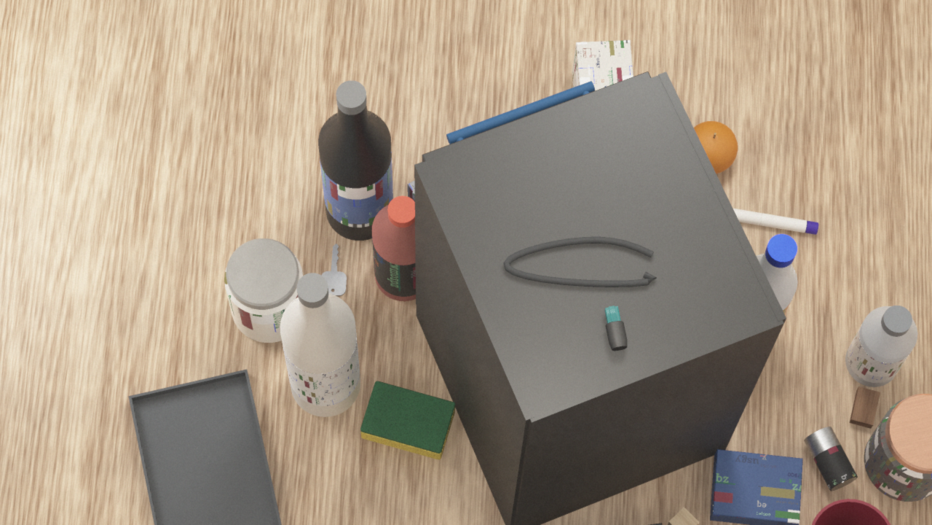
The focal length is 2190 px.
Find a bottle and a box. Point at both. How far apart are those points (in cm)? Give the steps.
Bottle: at (354, 164), depth ≈ 225.7 cm
Box: at (756, 488), depth ≈ 231.9 cm
Gap across the image ≈ 54.2 cm
Depth gap = 231.9 - 225.7 = 6.2 cm
Total distance = √(gap across the image² + depth gap²) = √(54.2² + 6.2²) = 54.6 cm
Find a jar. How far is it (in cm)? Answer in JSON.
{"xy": [261, 286], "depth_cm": 229.6}
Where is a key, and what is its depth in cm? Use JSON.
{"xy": [336, 276], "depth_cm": 242.3}
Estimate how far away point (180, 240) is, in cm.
243.8
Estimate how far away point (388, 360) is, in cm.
239.2
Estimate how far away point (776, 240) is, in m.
2.20
